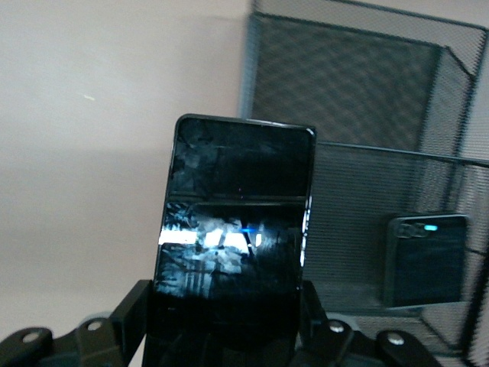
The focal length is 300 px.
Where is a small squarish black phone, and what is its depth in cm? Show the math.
Position in the image: (425, 261)
Endpoints: (422, 304), (427, 215)
Size in pixels = √((427 - 422)² + (304 - 215)²) = 89 px
True size ≈ 7.7 cm
Distance = focal length × true size / size in pixels = 300 × 7.7 / 89 = 26.0 cm
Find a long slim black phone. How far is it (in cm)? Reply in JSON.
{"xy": [237, 206], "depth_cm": 15.7}
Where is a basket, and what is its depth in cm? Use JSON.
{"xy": [360, 85], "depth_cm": 35.6}
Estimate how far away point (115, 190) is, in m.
0.348
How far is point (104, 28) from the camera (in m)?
0.316
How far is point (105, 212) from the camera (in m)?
0.351
